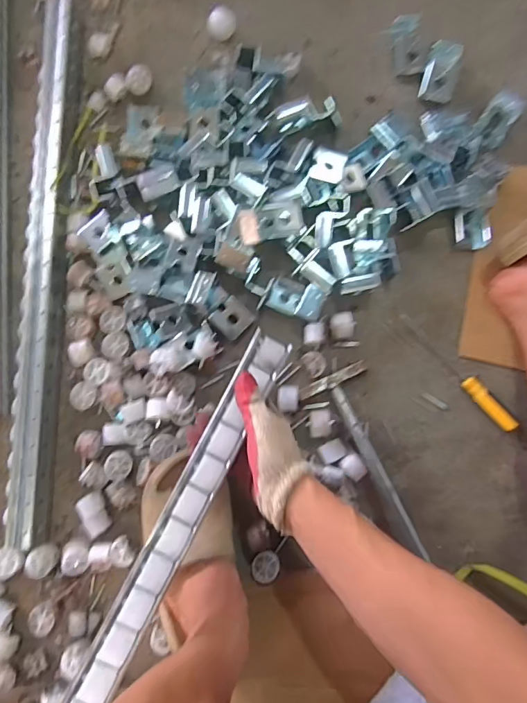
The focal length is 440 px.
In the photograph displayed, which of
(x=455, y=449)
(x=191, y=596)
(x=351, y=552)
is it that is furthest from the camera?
(x=455, y=449)

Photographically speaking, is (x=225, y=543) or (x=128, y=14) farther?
(x=128, y=14)

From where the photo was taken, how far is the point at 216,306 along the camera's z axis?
633 millimetres

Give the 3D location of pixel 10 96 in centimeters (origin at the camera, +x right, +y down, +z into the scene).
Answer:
(-39.9, -40.1, 69.1)

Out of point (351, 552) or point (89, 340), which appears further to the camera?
point (89, 340)

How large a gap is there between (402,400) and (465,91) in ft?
1.643

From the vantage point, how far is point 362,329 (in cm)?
64.2

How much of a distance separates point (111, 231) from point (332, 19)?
0.528 m

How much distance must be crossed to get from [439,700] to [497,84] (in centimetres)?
78.8

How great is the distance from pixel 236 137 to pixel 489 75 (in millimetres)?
406

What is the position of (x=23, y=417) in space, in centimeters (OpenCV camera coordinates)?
(-32.5, 8.9, 59.3)

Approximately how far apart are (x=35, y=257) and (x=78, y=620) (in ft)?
1.640

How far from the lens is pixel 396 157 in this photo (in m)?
0.645

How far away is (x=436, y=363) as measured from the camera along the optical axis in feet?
2.047

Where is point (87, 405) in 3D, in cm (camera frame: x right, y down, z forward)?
(-24.6, 7.6, 61.3)

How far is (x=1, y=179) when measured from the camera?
2.155 feet

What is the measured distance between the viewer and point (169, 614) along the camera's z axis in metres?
0.535

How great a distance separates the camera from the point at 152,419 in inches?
23.63

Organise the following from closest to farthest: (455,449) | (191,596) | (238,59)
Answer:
(191,596) < (455,449) < (238,59)

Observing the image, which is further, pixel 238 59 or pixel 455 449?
pixel 238 59

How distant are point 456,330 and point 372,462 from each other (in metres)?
0.231

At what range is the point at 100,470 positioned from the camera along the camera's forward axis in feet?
1.978

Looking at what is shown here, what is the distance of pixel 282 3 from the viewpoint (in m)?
0.744
